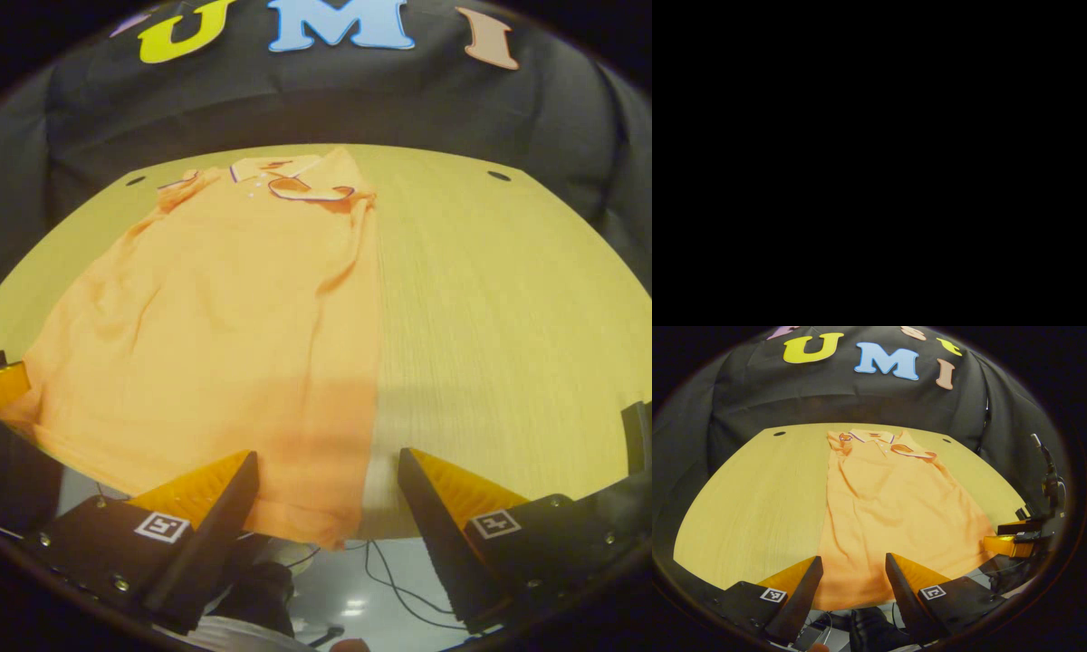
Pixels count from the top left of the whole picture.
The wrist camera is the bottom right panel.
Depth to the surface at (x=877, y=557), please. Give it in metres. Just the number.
0.178
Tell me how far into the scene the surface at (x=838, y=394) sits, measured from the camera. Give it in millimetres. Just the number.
614
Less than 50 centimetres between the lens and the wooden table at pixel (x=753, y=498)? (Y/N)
Y.
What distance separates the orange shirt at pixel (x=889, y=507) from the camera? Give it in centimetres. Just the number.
25.9
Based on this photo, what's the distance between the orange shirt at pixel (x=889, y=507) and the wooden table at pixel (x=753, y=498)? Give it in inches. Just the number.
10.8
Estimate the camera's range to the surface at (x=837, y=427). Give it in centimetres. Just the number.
63.6
